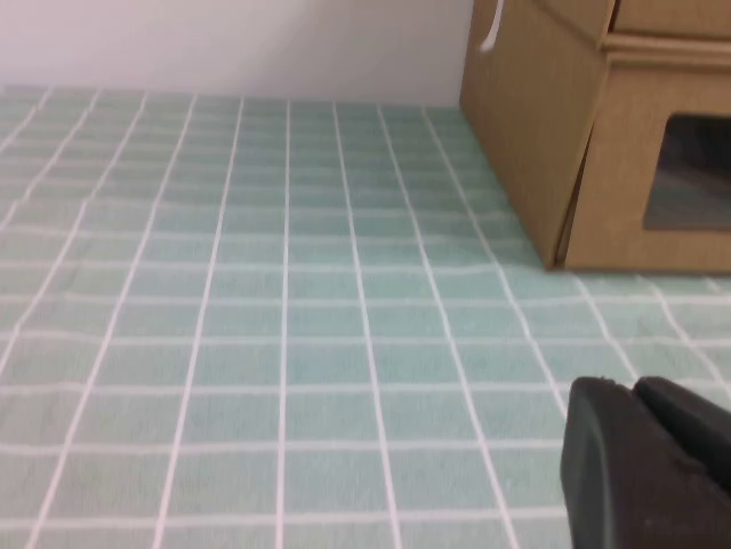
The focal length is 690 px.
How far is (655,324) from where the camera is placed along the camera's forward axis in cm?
45.1

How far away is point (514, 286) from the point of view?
482 mm

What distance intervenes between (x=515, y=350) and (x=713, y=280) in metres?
0.18

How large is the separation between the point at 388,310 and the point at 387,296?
0.053 feet

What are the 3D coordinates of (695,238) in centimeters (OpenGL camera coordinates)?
(22.3, 2.9, -47.8)

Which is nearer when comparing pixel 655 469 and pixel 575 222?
pixel 655 469

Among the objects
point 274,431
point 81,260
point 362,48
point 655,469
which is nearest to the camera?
point 655,469

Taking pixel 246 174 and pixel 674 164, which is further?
pixel 246 174

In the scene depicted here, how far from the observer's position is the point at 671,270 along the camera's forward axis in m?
0.49

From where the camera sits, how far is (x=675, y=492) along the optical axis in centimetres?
8.2

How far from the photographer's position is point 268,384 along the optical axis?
37.8cm

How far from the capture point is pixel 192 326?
422mm

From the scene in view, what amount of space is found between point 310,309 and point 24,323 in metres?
0.17

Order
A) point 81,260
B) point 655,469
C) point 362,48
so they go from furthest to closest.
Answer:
point 362,48 → point 81,260 → point 655,469

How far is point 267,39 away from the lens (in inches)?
29.06

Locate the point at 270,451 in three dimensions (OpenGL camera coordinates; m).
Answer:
(-0.047, -0.082, -0.336)

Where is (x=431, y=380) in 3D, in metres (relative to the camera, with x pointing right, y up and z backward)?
(0.035, -0.056, -0.389)

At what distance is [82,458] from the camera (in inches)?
12.87

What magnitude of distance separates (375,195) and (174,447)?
327 mm

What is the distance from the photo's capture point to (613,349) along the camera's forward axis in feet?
1.39

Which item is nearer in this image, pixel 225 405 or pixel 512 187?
pixel 225 405

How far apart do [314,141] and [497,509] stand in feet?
1.59

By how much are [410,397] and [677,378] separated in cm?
15.8
